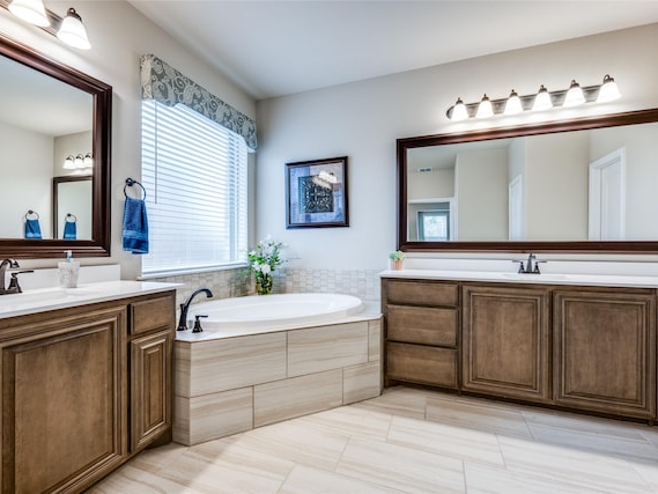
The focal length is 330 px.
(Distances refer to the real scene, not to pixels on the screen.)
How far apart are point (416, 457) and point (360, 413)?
0.52 meters

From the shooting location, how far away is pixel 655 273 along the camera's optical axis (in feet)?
7.17

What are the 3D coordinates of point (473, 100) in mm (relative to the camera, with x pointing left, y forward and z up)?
(-1202, 2683, 1218)

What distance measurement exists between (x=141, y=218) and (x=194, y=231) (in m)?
0.67

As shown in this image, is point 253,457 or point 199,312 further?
point 199,312

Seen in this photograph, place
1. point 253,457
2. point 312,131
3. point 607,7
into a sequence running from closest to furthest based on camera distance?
point 253,457 < point 607,7 < point 312,131

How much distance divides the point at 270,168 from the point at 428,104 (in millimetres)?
1653

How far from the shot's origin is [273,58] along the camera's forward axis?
107 inches

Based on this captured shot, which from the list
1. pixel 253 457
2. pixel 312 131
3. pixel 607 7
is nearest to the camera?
pixel 253 457

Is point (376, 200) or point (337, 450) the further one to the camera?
point (376, 200)

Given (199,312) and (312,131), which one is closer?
(199,312)

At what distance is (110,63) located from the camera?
205cm

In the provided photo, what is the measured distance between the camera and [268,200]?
3453 mm

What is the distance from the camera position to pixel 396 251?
2900 mm

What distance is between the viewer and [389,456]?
1693mm

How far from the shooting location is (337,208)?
3.16 m

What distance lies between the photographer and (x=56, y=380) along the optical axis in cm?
127

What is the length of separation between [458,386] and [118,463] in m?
2.03

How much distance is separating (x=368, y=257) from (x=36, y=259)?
2.29 m

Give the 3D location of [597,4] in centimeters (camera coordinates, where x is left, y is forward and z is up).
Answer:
(-172, 204, 155)

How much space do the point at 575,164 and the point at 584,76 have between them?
65cm

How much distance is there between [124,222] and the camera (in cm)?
207

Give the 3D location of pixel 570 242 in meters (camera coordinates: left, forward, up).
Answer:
(-1.80, 2.39, 0.04)
